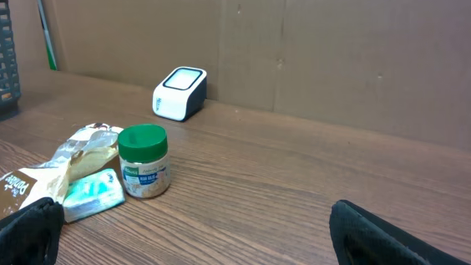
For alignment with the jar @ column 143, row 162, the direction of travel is left.
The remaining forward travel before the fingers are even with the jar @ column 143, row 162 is 0.217 m.
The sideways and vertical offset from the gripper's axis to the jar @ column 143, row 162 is 0.076 m to the left and 0.130 m down.
